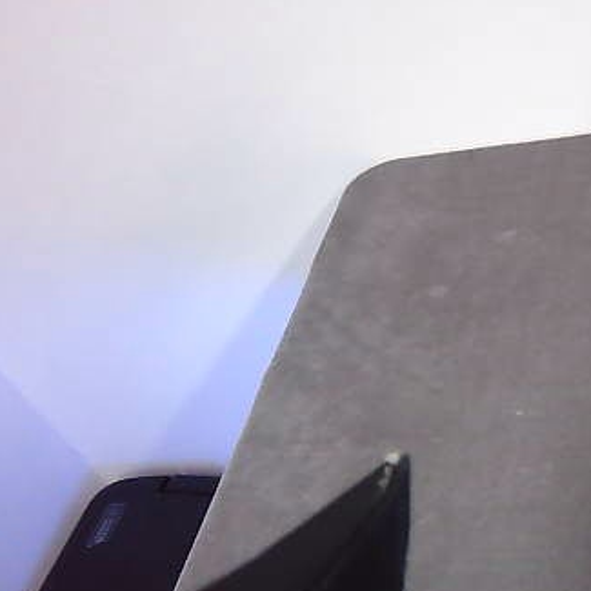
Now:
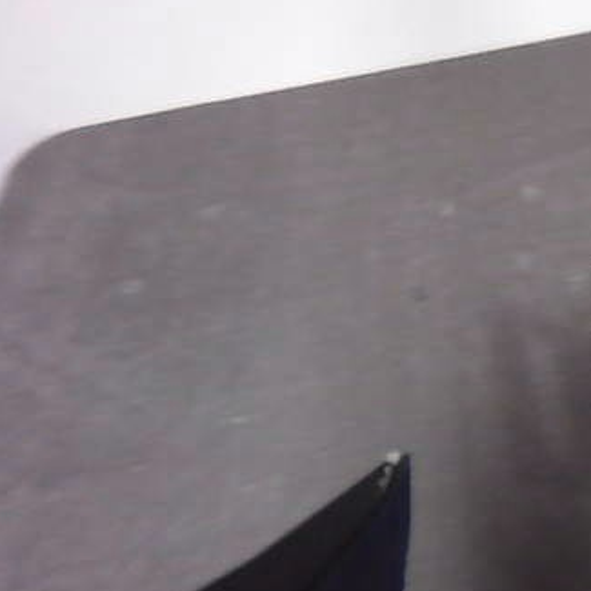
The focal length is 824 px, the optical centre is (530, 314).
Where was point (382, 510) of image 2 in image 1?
on the gripper
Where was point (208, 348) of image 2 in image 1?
[497, 349]
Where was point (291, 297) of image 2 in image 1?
[571, 314]
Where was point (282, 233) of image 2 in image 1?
[566, 258]
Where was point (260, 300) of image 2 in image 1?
[544, 314]
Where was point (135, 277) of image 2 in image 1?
[441, 283]
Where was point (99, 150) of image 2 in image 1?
[418, 176]
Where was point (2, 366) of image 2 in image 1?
[333, 343]
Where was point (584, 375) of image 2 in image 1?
out of view
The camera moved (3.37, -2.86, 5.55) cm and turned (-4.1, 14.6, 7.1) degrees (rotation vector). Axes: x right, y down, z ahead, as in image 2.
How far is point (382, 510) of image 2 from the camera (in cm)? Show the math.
Match in image 1: it moves with the camera, so can't triangulate
Depth ≈ 11.0 cm
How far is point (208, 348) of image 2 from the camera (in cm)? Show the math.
Match in image 1: (497, 349)
Lens distortion: small
With the camera's turn undone = (497, 349) rotated by (4.1, -14.6, -7.1) degrees = (281, 307)
Parallax in x = 281 - 208 = 73 px
Pixels from centre = 281 - 530 = -249 px
Depth = (focal length * move right - pixels from centre * move ahead) / parallax = (824 * 3.37 - (-249) * 5.55) / 73 = (2776.88 - (-1381.95)) / 73 = 4158.83 / 73 = 57.0 cm
